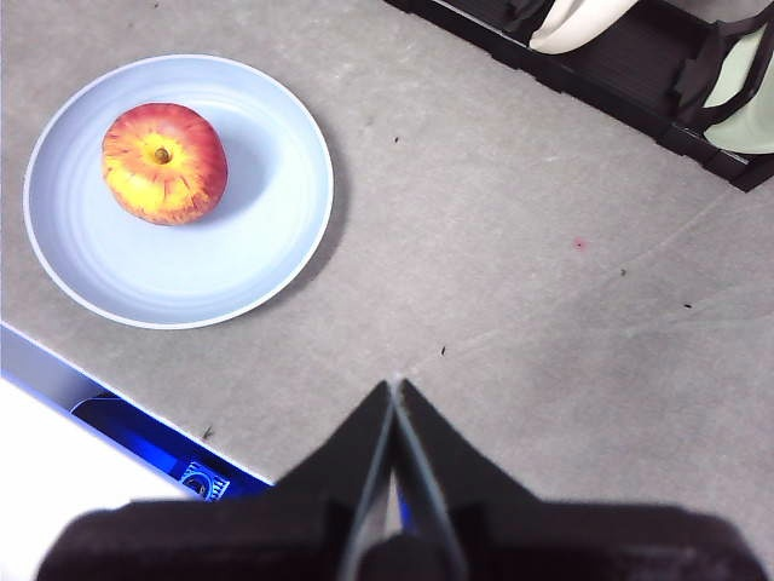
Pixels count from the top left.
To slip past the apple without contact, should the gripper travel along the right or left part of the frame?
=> Right.
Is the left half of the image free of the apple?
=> No.
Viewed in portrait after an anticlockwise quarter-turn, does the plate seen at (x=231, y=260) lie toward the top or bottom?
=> Bottom.
